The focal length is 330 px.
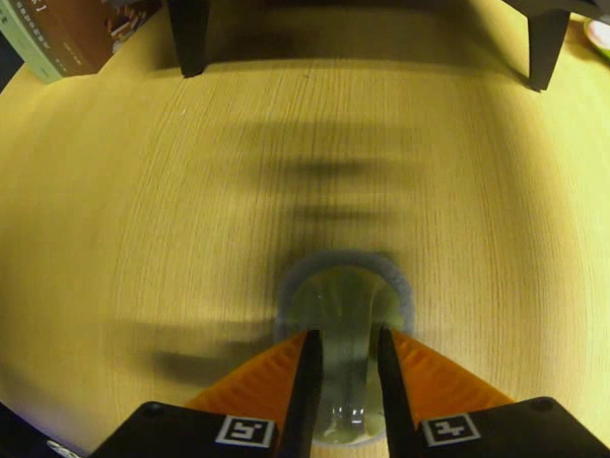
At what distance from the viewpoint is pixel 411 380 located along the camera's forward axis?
10.4 cm

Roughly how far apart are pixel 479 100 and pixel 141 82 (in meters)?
0.305

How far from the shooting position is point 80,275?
208 mm

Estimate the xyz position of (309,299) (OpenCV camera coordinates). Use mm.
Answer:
(1, 41, 167)

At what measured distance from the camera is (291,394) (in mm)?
102

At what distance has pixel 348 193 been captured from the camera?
204mm

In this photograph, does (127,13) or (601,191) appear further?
(127,13)

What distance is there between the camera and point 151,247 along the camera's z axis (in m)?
0.208

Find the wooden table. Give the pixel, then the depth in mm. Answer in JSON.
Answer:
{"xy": [99, 224], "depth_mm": 218}

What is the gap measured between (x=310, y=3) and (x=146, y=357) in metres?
0.394

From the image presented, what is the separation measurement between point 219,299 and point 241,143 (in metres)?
0.121

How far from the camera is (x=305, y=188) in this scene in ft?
0.685

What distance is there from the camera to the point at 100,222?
0.219m

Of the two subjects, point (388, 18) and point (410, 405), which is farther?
point (388, 18)

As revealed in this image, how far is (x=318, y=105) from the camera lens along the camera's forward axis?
0.750 ft

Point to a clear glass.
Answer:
(345, 308)

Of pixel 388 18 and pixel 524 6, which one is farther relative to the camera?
pixel 388 18

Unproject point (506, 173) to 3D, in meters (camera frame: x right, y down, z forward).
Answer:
(0.138, -0.042, 0.195)

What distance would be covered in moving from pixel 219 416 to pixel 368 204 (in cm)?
15.8
